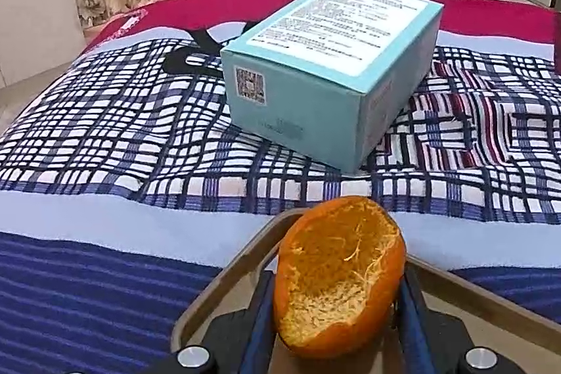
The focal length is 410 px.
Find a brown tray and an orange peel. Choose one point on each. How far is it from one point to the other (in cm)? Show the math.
Brown tray: at (533, 343), depth ≈ 11.8 cm
Orange peel: at (336, 277), depth ≈ 10.3 cm
Difference across the image ≈ 7.3 cm
Depth difference = 11.8 − 10.3 = 1.5 cm
Total distance = √(difference across the image² + depth difference²) = √(7.3² + 1.5²) = 7.5 cm
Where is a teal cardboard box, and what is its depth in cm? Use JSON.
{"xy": [333, 67], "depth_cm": 15.6}
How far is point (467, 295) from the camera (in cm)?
12.9
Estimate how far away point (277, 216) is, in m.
0.149
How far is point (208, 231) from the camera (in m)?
0.148
